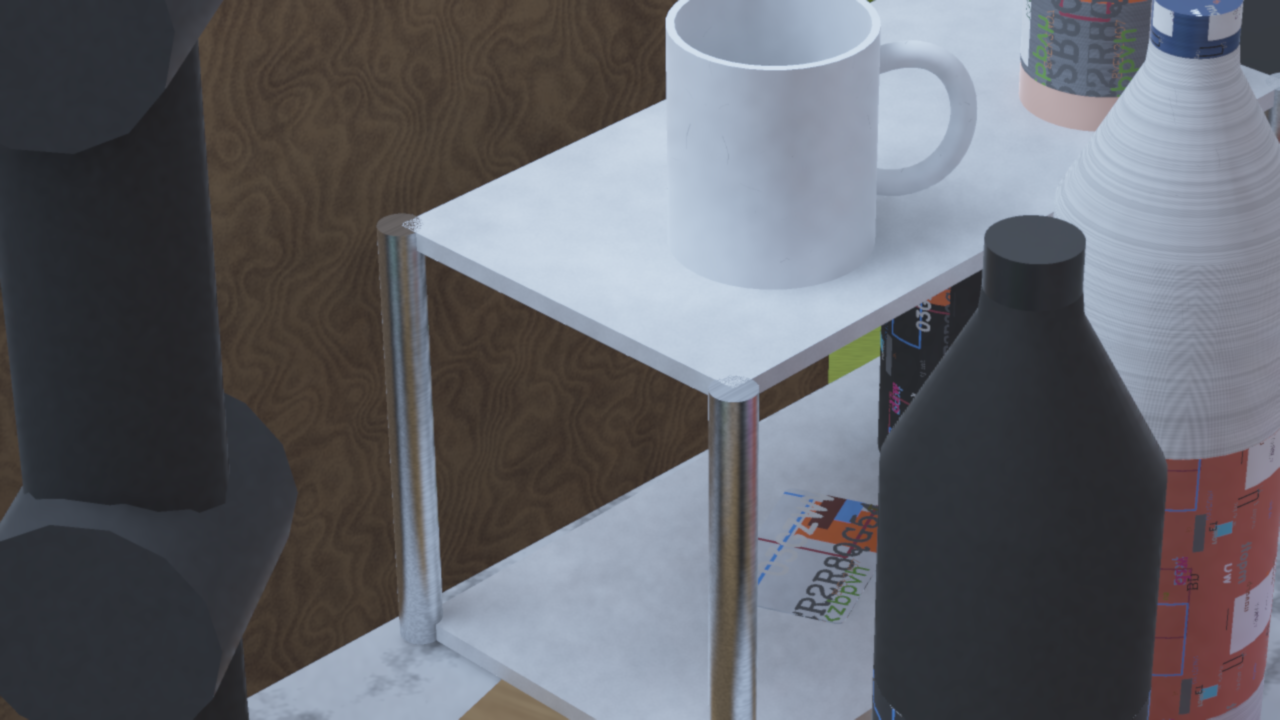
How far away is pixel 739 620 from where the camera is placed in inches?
48.68

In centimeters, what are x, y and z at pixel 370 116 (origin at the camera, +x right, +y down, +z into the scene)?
(-12.2, -11.0, 157.6)

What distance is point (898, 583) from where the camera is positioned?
106.5 centimetres

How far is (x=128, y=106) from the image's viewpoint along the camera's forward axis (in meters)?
0.969

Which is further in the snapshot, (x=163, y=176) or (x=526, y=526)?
(x=526, y=526)

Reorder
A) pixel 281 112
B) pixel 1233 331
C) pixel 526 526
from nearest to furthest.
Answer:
1. pixel 1233 331
2. pixel 281 112
3. pixel 526 526

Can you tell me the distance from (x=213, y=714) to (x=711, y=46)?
0.325 meters

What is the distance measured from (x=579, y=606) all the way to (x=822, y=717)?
120mm

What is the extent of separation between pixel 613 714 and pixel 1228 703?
0.765 ft

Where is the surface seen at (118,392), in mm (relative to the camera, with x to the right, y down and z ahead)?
(-155, 10, 1039)

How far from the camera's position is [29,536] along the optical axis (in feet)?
3.453

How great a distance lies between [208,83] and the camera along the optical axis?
1.499 meters

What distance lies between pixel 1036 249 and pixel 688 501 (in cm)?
45.9

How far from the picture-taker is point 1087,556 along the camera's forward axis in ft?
3.397

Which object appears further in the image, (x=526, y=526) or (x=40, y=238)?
(x=526, y=526)

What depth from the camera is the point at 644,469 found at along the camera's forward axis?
71.41 inches

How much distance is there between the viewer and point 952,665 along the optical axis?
106.0 cm
